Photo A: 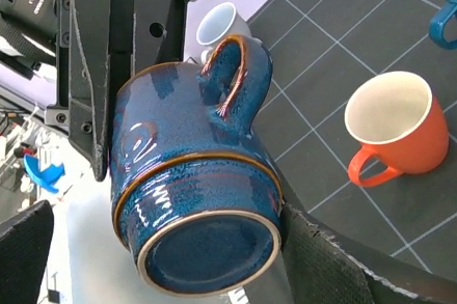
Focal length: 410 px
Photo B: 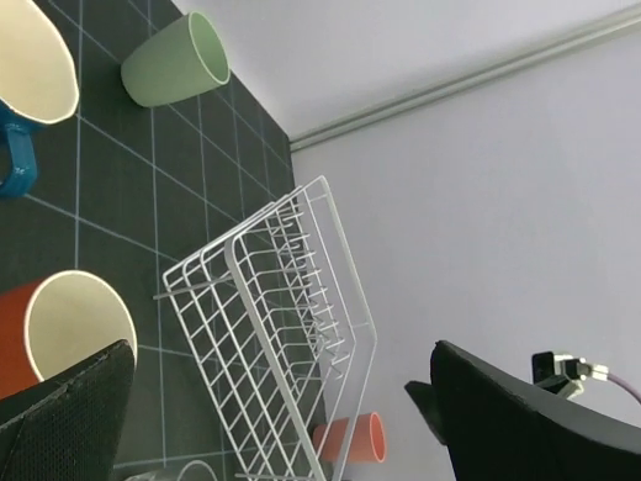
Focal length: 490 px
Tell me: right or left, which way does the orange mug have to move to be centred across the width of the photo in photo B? right
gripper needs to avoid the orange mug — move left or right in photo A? left
